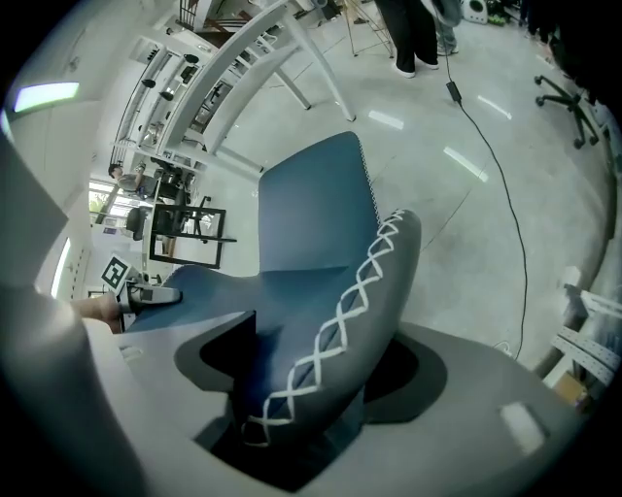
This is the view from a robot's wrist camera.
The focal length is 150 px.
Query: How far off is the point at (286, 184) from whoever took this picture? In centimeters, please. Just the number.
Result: 43.0
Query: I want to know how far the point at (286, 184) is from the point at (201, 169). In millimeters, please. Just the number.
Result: 3079
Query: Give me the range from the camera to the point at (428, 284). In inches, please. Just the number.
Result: 21.4
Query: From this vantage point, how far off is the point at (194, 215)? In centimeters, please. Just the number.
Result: 168.8
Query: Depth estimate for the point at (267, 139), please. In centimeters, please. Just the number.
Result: 122.1
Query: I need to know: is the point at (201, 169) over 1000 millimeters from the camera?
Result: Yep.
